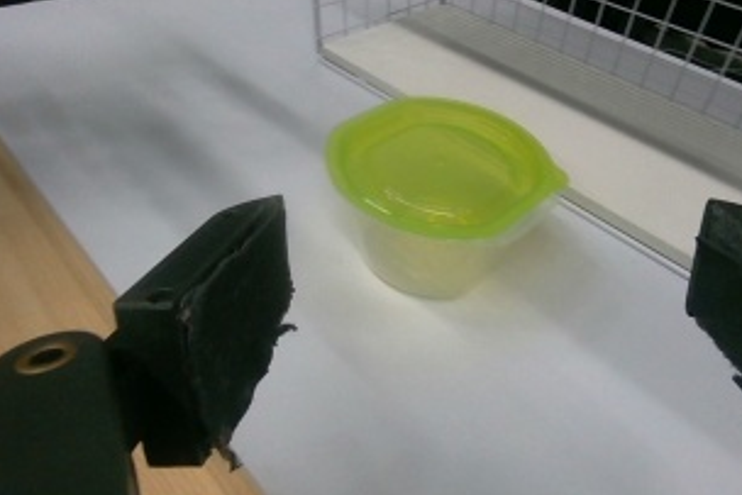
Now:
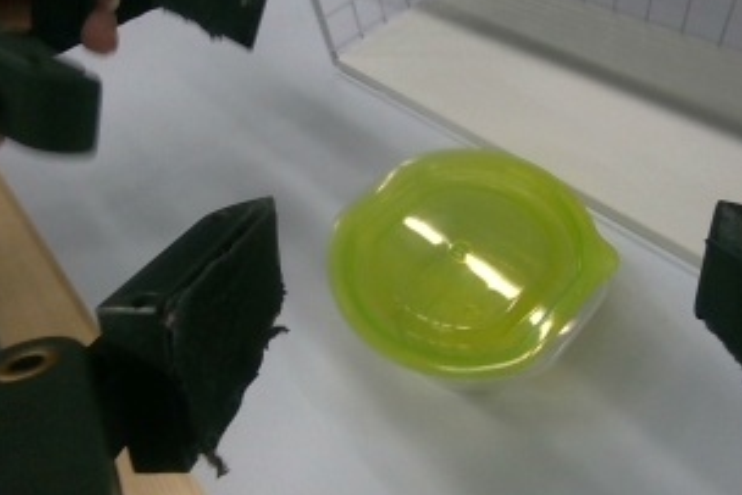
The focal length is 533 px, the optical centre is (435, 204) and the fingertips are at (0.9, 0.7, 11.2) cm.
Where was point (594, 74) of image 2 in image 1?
[543, 91]
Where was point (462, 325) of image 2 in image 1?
[439, 211]
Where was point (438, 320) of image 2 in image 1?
[419, 206]
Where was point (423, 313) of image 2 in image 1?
[406, 201]
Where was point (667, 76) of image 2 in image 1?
[600, 102]
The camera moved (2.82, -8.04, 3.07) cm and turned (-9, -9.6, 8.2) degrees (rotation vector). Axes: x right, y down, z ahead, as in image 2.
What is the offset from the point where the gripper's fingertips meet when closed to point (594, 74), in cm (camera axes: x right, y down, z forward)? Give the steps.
Same point in image 1: (543, 91)
Lens distortion: small
With the camera's turn undone = (543, 91) rotated by (9, 9.6, -8.2) degrees = (623, -31)
Parallax in y = -31 - 74 = -105 px
Pixels from centre = -31 - 204 = -235 px
Depth = (focal length * move down - pixels from centre * move ahead) / parallax = (533 * (-8.04) - (-235) * 3.07) / (-105) = (-4285.32 - (-721.45)) / (-105) = -3563.87 / (-105) = 33.9 cm
Right of the camera = (x - centre x) * depth / focal length = (594 - 435) * 33.9 / 533 = 10.1 cm
Down from the camera = (y - centre y) * depth / focal length = (74 - 204) * 33.9 / 533 = -8.3 cm
From the fingertips = (right, down, depth) - fingertips = (10.1, -8.3, 33.9) - (0.9, 0.7, 11.2) = (9.2, -9.0, 22.7) cm
Between the fingers? no
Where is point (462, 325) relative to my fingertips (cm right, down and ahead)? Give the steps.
Same point in image 1: (439, 211)
Lens distortion: small
With the camera's turn undone = (439, 211) rotated by (9, 9.6, -8.2) degrees = (525, 119)
Parallax in y = 119 - 325 = -206 px
Pixels from centre = 119 - 204 = -85 px
Depth = (focal length * move down - pixels from centre * move ahead) / parallax = (533 * (-8.04) - (-85) * 3.07) / (-206) = (-4285.32 - (-260.95)) / (-206) = -4024.37 / (-206) = 19.5 cm
Right of the camera = (x - centre x) * depth / focal length = (462 - 435) * 19.5 / 533 = 1.0 cm
Down from the camera = (y - centre y) * depth / focal length = (325 - 204) * 19.5 / 533 = 4.4 cm
From the fingertips = (right, down, depth) - fingertips = (1.0, 4.4, 19.5) - (0.9, 0.7, 11.2) = (0.1, 3.7, 8.3) cm
Between the fingers? no
